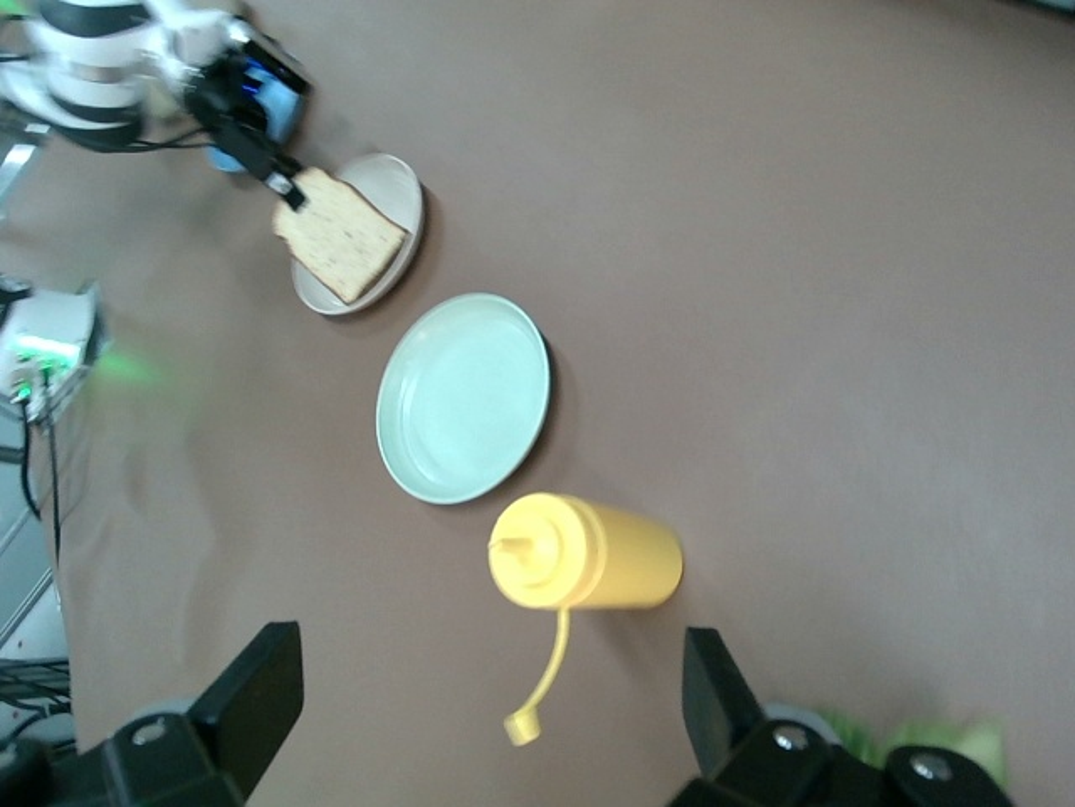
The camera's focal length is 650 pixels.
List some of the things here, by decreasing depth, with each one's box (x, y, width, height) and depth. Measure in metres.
- white plate: [292, 153, 131, 163]; 0.764 m
- light blue plate: [376, 294, 175, 210]; 0.617 m
- green object: [818, 711, 188, 78]; 0.361 m
- yellow squeeze bottle: [489, 493, 193, 252]; 0.346 m

